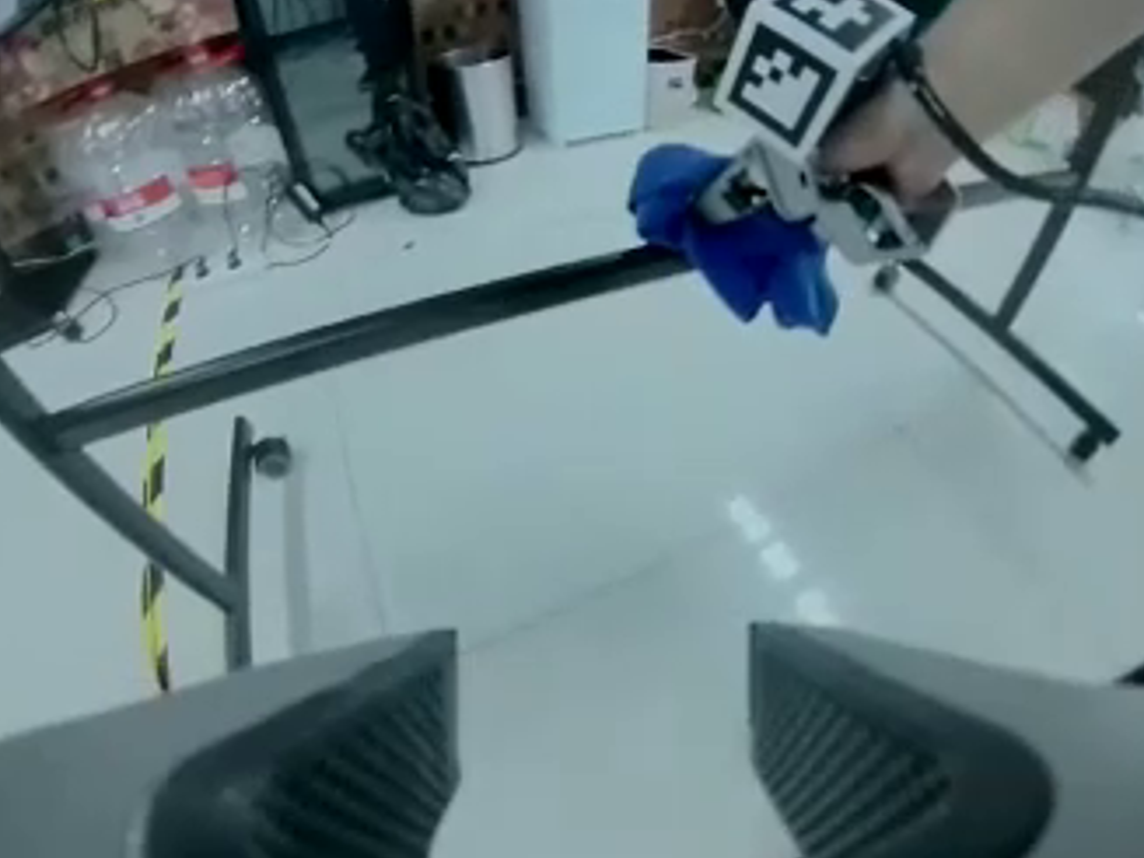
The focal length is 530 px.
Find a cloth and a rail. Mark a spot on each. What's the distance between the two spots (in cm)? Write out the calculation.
Cloth: pixel (743, 232), depth: about 36.7 cm
Rail: pixel (358, 337), depth: about 34.7 cm
Offset across the image: about 28.1 cm
Depth offset = 36.7 - 34.7 = 2.0 cm
Total distance = sqrt(offset across the image^2 + depth offset^2) = sqrt(28.1^2 + 2.0^2) = 28.2 cm
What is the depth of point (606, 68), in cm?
137.2
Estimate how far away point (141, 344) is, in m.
0.926
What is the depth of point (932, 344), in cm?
91.7
